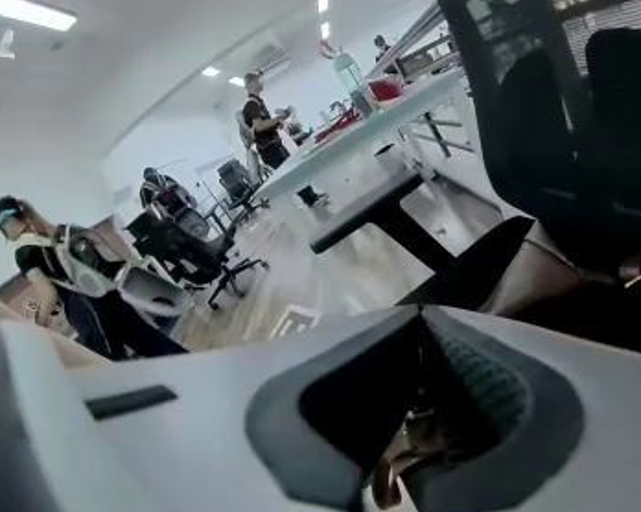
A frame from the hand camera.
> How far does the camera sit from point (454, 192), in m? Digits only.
1.477
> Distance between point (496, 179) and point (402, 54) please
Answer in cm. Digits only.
131.8
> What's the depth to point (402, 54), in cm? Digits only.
127.6
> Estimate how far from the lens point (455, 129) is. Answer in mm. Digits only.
1446
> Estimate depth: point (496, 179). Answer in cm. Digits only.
44.4
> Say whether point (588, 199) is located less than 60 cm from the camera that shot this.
Yes.
